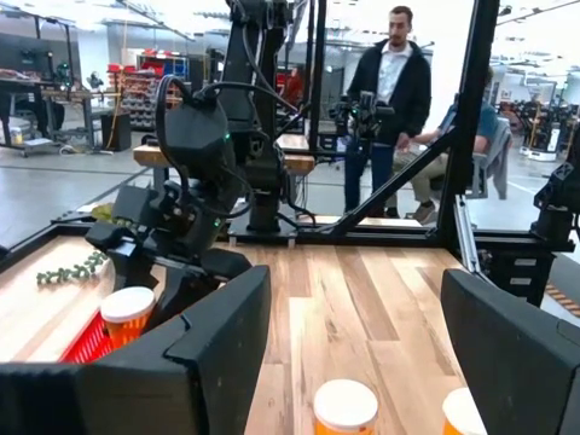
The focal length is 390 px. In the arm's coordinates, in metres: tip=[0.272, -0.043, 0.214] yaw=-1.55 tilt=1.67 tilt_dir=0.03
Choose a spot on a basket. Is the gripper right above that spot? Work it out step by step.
Basket: pixel (88, 348)
Spot straight below the gripper: below the image
Offset right in the image ≈ -0.208 m
Offset up in the image ≈ 0.198 m
Image right, in the arm's axes = (cos(yaw), sin(yaw)) = (cos(-1.55), sin(-1.55)) = (0.021, -1.000)
Image up, in the arm's axes = (-sin(yaw), cos(yaw)) = (1.000, 0.021)
Move = offset right · image right + offset up · image up = -0.208 · (0.021, -1.000) + 0.198 · (1.000, 0.021) = (0.194, 0.212) m
New position = tip + move = (0.272, -0.043) + (0.194, 0.212) = (0.466, 0.169) m
Length of the move = √(0.194² + 0.212²) = 0.287 m
Lined up (within 0.02 m)? 0.287 ≥ 0.02, so no
